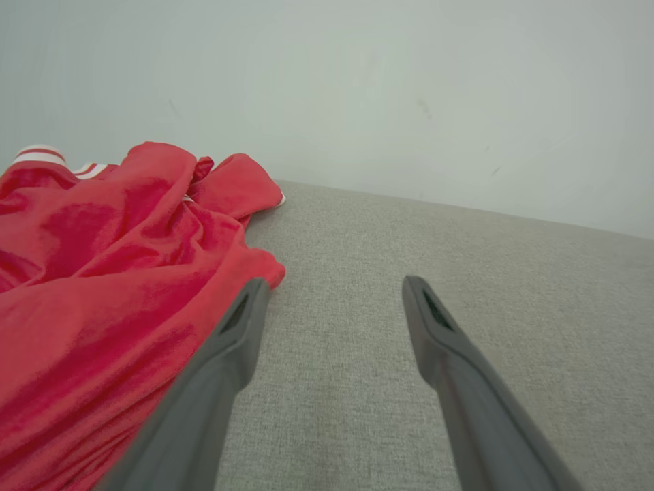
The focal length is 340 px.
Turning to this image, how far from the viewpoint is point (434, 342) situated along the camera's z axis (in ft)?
0.251

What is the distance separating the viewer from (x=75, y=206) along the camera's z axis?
183mm

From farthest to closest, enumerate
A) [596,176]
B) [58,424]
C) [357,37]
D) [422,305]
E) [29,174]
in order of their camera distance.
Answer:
[596,176] > [357,37] > [29,174] > [58,424] > [422,305]

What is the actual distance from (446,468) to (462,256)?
0.164 m

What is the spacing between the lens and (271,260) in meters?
0.209

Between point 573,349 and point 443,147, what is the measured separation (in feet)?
1.468

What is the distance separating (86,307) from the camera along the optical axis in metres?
0.142

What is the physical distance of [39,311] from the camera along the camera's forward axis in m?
0.139

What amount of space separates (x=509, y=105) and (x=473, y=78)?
0.081 m

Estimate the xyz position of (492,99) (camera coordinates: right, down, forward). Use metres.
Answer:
(0.271, -0.239, 0.536)

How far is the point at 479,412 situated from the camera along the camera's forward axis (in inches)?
2.45

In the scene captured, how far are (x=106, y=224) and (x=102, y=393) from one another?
0.322 feet

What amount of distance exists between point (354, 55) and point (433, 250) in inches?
14.54

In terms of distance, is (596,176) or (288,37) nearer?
(288,37)

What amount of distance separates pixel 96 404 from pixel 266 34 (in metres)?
0.509

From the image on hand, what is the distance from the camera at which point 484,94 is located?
53.0 cm

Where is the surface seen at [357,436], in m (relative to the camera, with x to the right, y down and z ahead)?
(0.014, 0.088, 0.154)

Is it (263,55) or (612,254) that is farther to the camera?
(263,55)

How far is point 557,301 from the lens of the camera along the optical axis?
0.798 ft

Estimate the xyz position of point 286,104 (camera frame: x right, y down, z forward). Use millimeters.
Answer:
(-67, -230, 537)

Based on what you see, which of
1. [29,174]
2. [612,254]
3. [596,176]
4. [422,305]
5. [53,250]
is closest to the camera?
[422,305]

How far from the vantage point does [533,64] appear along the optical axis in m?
0.503

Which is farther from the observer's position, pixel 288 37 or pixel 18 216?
pixel 288 37
